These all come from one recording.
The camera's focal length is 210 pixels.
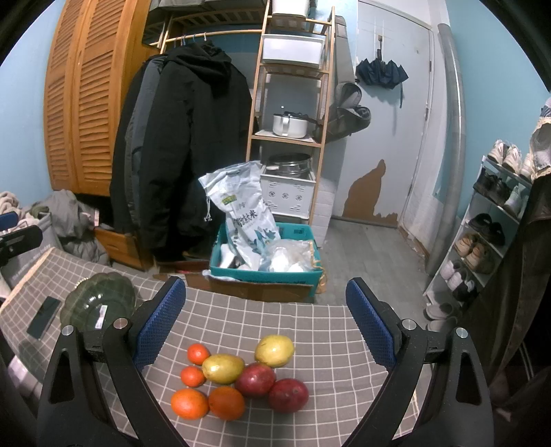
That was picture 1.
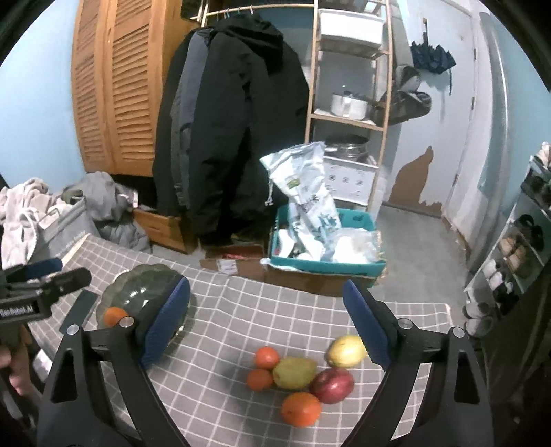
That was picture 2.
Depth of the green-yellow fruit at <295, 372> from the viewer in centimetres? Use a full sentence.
The camera is separated from the green-yellow fruit at <295, 372> by 27.6 cm.

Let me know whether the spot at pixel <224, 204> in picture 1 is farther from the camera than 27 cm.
Yep.

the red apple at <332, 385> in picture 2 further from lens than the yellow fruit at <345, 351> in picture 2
Nope.

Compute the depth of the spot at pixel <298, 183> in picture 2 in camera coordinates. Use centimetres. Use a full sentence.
Seen from the camera, the spot at pixel <298, 183> in picture 2 lies at a depth of 58.2 cm.

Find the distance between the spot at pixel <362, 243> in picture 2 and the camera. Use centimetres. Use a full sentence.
Seen from the camera, the spot at pixel <362, 243> in picture 2 lies at a depth of 58.9 cm.

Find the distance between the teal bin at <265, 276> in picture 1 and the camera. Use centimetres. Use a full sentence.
The distance from the camera to the teal bin at <265, 276> in picture 1 is 62.4 cm.

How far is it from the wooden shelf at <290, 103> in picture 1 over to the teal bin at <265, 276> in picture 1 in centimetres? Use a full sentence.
The segment joining the wooden shelf at <290, 103> in picture 1 and the teal bin at <265, 276> in picture 1 has a length of 84.8 cm.

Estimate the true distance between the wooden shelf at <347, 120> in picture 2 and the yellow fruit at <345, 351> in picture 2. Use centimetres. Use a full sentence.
The Euclidean distance from the wooden shelf at <347, 120> in picture 2 to the yellow fruit at <345, 351> in picture 2 measures 71.1 cm.

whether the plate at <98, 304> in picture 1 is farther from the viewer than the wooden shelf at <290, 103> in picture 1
Nope.

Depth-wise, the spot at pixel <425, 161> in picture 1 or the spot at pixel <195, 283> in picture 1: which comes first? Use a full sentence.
Of the spot at pixel <425, 161> in picture 1 and the spot at pixel <195, 283> in picture 1, the lower depth value goes to the spot at pixel <195, 283> in picture 1.

